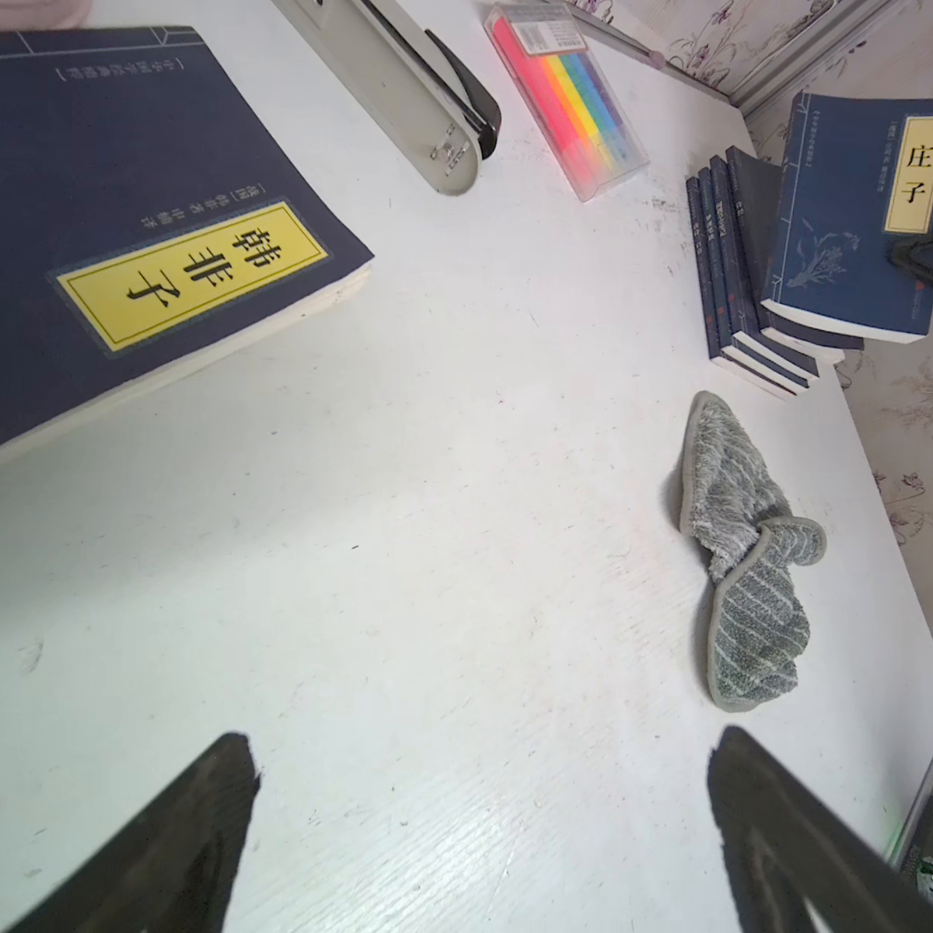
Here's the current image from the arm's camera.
Is the navy book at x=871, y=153's pixel x-coordinate greater than half the image width?
Yes.
To tow the navy book toward the nearer side edge of the picture, do you pull it right?
Yes.
